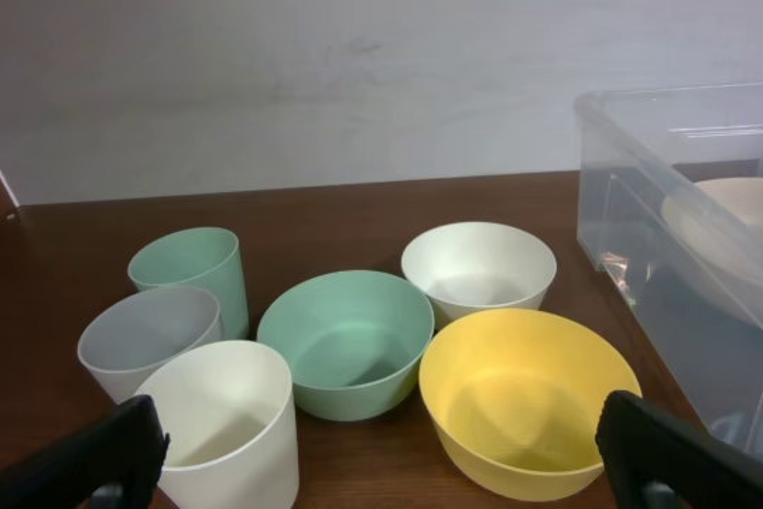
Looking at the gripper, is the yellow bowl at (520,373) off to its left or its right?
Right.
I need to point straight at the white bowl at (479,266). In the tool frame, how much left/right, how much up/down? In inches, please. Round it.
Right by 3 in; down by 5 in.
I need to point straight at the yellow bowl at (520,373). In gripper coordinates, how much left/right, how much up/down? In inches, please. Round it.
Right by 4 in; down by 5 in.
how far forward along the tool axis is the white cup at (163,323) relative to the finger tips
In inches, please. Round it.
Roughly 7 in.
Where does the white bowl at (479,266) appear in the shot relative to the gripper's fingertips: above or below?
Above.
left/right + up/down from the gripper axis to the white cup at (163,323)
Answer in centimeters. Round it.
Left by 15 cm; down by 10 cm.
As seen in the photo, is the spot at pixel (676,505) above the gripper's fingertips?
No.
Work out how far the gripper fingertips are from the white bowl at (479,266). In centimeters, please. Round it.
Roughly 33 cm.
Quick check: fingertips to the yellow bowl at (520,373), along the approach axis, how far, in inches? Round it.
Roughly 7 in.
